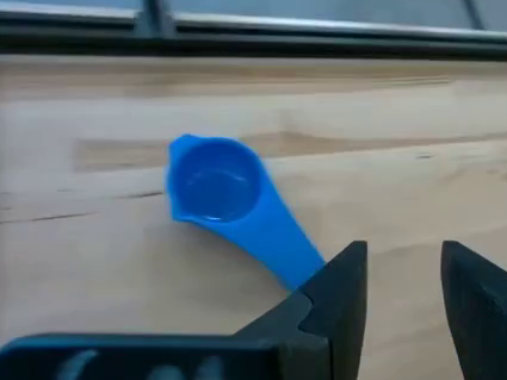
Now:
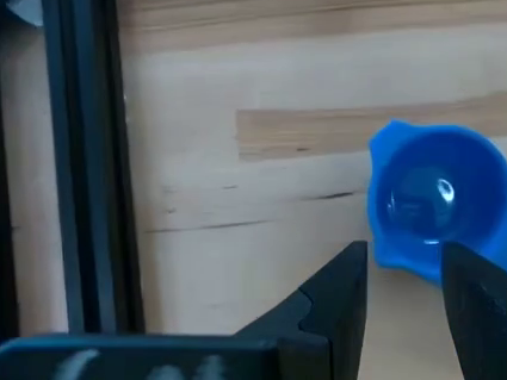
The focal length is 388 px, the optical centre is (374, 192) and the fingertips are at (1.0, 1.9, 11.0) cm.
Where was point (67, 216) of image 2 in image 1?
out of view
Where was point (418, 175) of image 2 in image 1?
[203, 171]
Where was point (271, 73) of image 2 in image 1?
[104, 117]
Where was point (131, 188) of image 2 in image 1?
out of view
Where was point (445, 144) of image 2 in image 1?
[221, 151]
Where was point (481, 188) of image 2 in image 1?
[246, 179]
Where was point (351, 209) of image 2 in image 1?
[160, 203]
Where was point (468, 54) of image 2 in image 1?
[245, 111]
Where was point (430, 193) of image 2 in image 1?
[212, 184]
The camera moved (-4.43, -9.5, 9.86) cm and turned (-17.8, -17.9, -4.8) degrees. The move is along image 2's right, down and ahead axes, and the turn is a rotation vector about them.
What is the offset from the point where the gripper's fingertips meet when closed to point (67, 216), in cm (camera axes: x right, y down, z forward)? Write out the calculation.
Same point in image 1: out of view, so can't triangulate
Estimated depth ~ 16.0 cm
Right of the camera ~ -12.9 cm
Down from the camera ~ 1.0 cm
Offset = (right, down, depth) - fingertips = (-12.9, 1.0, 16.0) - (1.0, 1.9, 11.0) = (-13.9, -0.9, 5.0) cm
If I closed now, would that point be between the fingertips? no
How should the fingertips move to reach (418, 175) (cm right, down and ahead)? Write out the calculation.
Same point in image 1: (203, 171)
Lens distortion: small
Without the rotation = (203, 171) rotated by (17.8, 17.9, 4.8) degrees = (335, 41)
Shift in y = 41 - 175 = -134 px
Pixels from centre = 41 - 192 = -151 px
Depth = (focal length * move down - pixels from centre * move ahead) / shift = (388 * (-9.5) - (-151) * 9.86) / (-134) = (-3686 - (-1488.86)) / (-134) = -2197.14 / (-134) = 16.4 cm
Right of the camera = (x - centre x) * depth / focal length = (418 - 374) * 16.4 / 388 = 1.9 cm
Down from the camera = (y - centre y) * depth / focal length = (175 - 192) * 16.4 / 388 = -0.7 cm
Offset = (right, down, depth) - fingertips = (1.9, -0.7, 16.4) - (1.0, 1.9, 11.0) = (0.9, -2.6, 5.4) cm
If I closed now, would that point be between the fingertips? no
